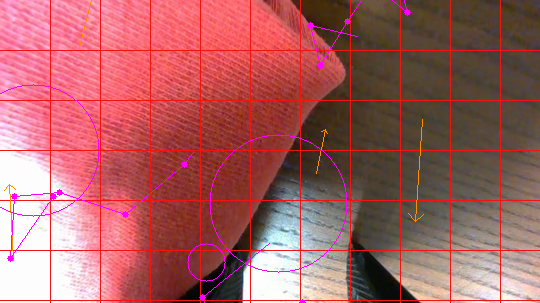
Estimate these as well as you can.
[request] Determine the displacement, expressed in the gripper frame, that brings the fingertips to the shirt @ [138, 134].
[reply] left by 33 mm, up by 49 mm, back by 11 mm
